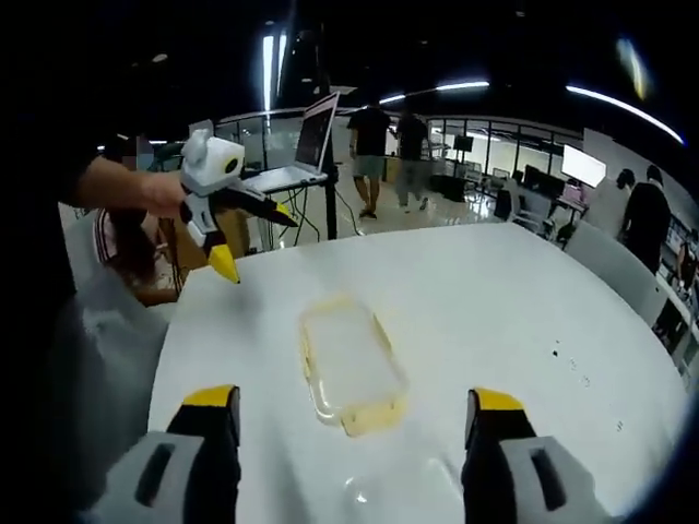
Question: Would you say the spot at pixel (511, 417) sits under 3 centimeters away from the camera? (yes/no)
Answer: no

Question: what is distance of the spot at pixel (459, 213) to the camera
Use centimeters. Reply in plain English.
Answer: Relative to the camera, the spot at pixel (459, 213) sits at a depth of 350.2 centimeters.

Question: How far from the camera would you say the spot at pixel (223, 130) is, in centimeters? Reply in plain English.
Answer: In camera coordinates, the spot at pixel (223, 130) has a depth of 410.5 centimeters.

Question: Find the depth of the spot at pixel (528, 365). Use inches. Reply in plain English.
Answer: The depth of the spot at pixel (528, 365) is 9.6 inches.

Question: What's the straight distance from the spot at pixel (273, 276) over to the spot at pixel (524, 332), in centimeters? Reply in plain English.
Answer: The straight-line distance between the spot at pixel (273, 276) and the spot at pixel (524, 332) is 47.4 centimeters.

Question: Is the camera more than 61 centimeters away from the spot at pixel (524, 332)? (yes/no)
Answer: no

